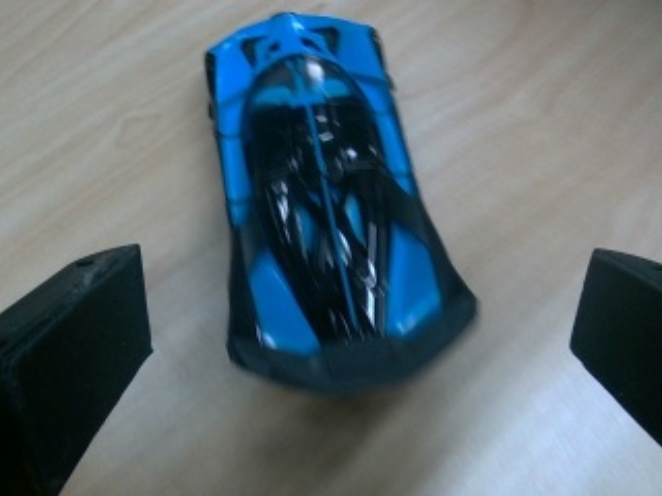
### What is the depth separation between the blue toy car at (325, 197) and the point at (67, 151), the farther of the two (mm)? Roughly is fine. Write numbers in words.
fifty-three millimetres

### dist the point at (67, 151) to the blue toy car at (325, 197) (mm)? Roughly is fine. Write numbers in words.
one hundred twenty millimetres

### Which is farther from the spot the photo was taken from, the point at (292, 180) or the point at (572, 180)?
the point at (572, 180)

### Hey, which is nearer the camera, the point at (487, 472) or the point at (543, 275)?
the point at (487, 472)

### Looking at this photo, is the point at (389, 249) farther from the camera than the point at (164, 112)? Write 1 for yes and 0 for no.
0

